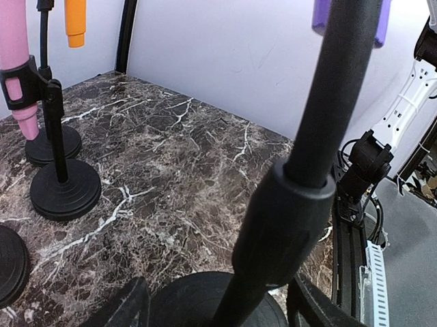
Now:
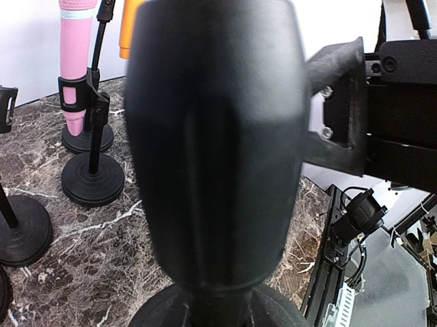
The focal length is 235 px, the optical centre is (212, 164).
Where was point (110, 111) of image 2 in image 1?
[74, 115]
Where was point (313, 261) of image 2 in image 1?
[330, 225]
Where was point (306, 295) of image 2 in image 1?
[334, 263]
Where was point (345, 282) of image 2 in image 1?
[368, 240]
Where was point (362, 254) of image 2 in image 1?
[377, 207]
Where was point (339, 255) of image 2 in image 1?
[354, 213]
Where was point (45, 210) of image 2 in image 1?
[18, 236]
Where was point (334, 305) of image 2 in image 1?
[365, 267]
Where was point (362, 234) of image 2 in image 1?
[370, 186]
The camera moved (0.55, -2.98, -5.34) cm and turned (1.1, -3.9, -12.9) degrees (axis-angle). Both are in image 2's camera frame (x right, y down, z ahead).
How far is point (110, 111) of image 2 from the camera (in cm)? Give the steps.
Match in image 1: (74, 115)
Lens distortion: too large to triangulate
Estimated depth ≈ 51.3 cm
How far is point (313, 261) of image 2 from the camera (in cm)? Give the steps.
Match in image 1: (330, 225)
Lens distortion: too large to triangulate
Estimated depth ≈ 42.2 cm
